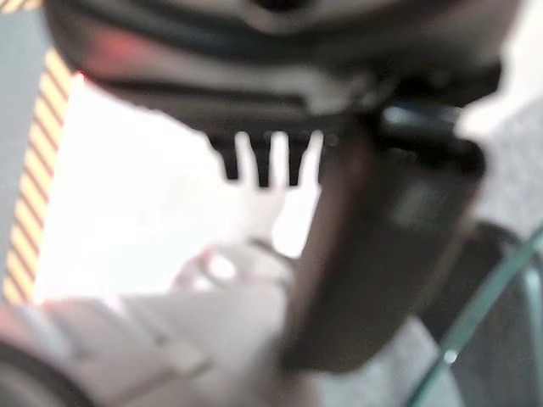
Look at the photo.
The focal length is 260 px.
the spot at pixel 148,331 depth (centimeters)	13.3
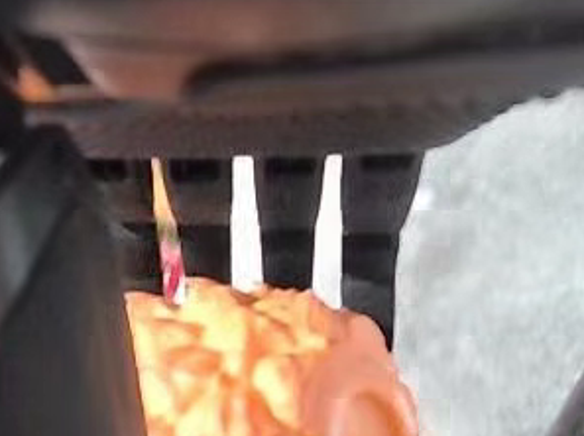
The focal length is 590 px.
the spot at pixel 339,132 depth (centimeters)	7.8
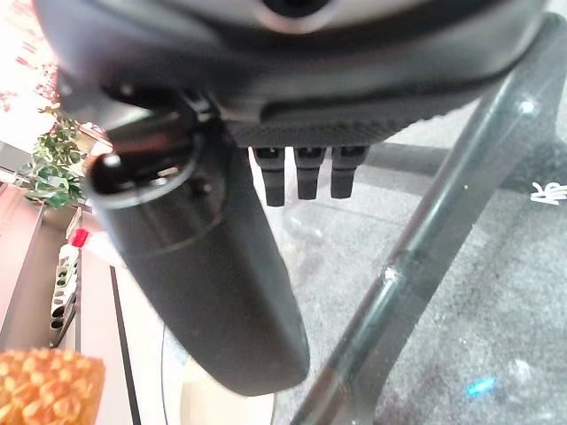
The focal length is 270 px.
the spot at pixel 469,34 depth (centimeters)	4.2
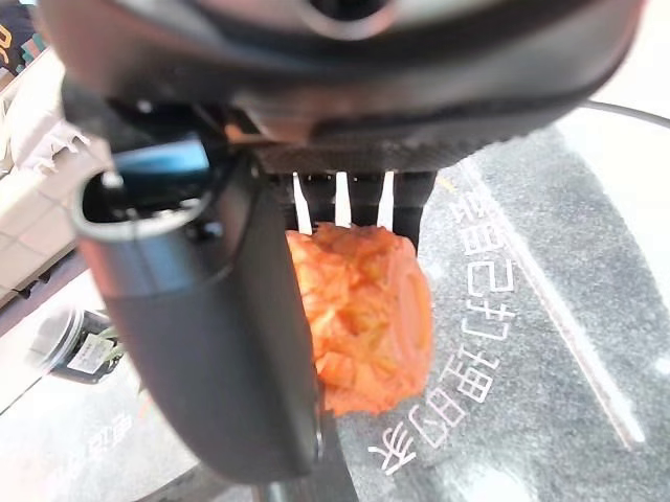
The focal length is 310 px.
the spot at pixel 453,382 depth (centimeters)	13.3
